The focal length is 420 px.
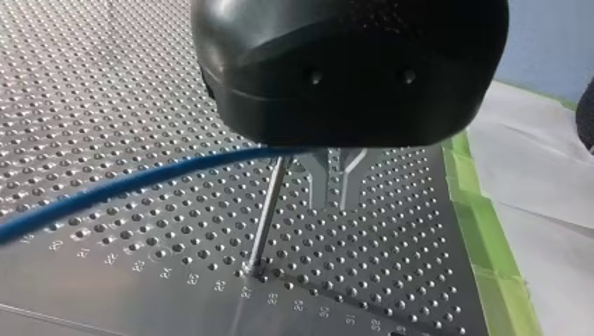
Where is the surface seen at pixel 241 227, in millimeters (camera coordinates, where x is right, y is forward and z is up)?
(-52, 367, -40)

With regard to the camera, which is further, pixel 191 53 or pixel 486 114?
pixel 486 114

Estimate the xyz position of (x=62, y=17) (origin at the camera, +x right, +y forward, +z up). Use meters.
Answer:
(-0.328, 0.584, 0.224)

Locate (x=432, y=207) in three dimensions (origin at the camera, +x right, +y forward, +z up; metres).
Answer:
(0.139, 0.454, -0.028)

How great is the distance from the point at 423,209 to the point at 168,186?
0.841 ft

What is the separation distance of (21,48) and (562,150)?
0.79m

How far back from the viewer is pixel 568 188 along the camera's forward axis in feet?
1.92

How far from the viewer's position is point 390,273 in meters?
0.36

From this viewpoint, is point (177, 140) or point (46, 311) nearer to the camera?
point (46, 311)

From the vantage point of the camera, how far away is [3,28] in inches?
20.54

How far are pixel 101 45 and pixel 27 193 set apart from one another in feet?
0.94

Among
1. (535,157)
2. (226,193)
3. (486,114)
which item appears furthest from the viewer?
(486,114)

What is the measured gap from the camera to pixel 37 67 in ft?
1.56

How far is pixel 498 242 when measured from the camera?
43.4 centimetres

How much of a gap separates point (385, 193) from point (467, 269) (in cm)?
11.1

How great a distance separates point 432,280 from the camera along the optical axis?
37.0cm

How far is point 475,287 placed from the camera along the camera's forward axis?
14.85 inches

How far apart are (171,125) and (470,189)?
0.35 meters

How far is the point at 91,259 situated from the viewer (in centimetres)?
30.4

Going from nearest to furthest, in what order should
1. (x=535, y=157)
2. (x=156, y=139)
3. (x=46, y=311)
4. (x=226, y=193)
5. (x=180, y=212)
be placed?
(x=46, y=311), (x=180, y=212), (x=226, y=193), (x=156, y=139), (x=535, y=157)

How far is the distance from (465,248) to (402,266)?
82 mm

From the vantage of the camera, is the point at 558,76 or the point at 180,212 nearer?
the point at 180,212

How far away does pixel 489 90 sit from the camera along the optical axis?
31.45 inches
